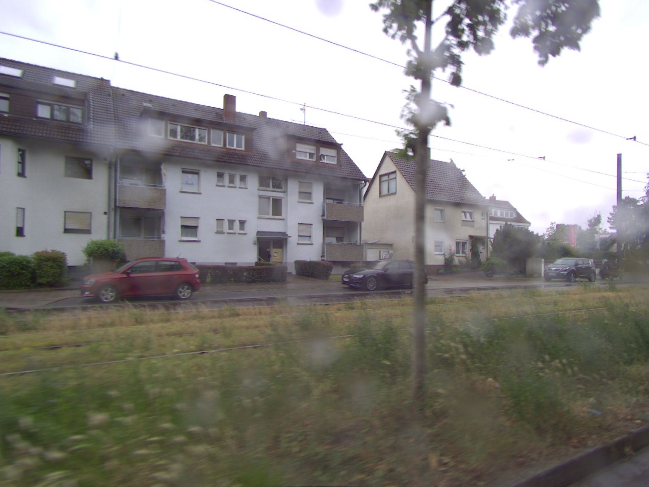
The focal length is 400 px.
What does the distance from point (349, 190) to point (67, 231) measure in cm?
1848

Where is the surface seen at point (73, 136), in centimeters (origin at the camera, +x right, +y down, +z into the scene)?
(-1246, -511, 1982)

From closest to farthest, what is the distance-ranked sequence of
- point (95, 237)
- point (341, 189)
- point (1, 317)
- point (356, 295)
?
1. point (1, 317)
2. point (356, 295)
3. point (95, 237)
4. point (341, 189)

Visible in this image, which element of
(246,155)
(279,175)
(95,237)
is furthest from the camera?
(279,175)

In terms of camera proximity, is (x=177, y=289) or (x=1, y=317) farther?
(x=177, y=289)

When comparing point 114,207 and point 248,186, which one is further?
point 248,186

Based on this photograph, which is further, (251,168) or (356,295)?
(251,168)

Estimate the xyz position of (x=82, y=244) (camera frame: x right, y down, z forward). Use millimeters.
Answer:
(-10378, 25, 17127)

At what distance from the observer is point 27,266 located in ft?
51.5

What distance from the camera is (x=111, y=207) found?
2146 cm

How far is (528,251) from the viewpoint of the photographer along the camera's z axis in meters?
32.4

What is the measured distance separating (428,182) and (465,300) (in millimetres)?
24176

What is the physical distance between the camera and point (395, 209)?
35.7 m

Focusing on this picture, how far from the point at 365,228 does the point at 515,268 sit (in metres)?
14.1

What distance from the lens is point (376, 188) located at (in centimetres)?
3817

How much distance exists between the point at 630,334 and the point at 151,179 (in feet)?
72.3

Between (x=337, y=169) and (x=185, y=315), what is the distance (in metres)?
20.8

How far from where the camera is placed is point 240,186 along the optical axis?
25.2m

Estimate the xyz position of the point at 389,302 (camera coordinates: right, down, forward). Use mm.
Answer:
(2024, 1763, 12415)

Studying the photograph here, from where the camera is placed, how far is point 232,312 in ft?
32.8

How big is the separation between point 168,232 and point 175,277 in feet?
31.3

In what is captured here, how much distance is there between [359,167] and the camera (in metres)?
30.1

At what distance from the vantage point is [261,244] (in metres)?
26.3
